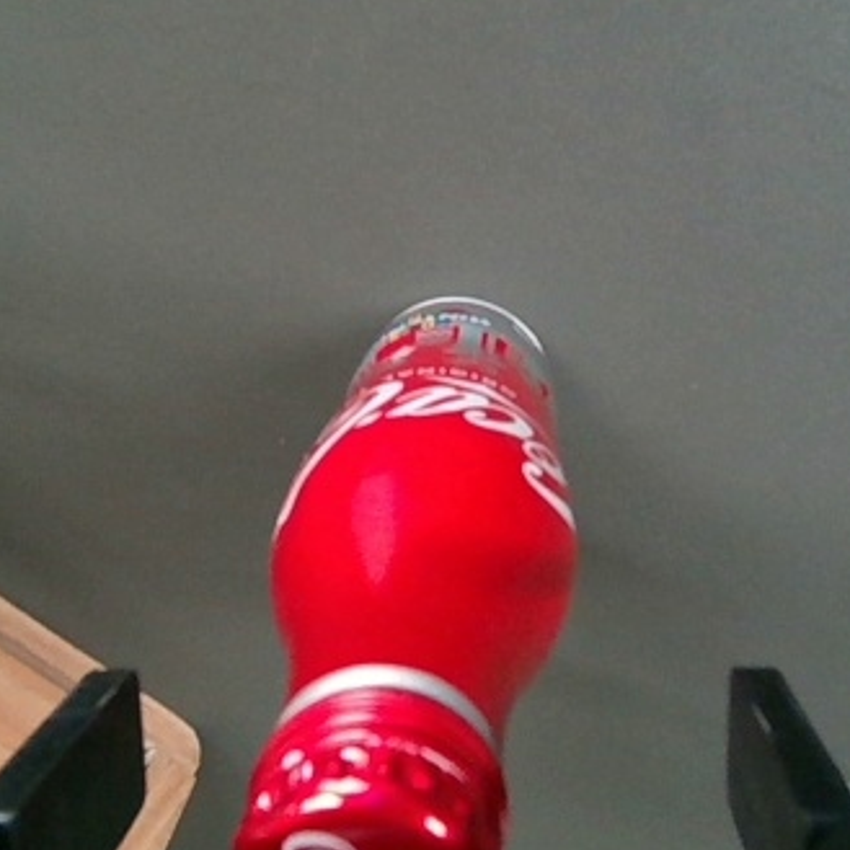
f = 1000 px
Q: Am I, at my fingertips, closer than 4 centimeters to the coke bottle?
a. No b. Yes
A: b
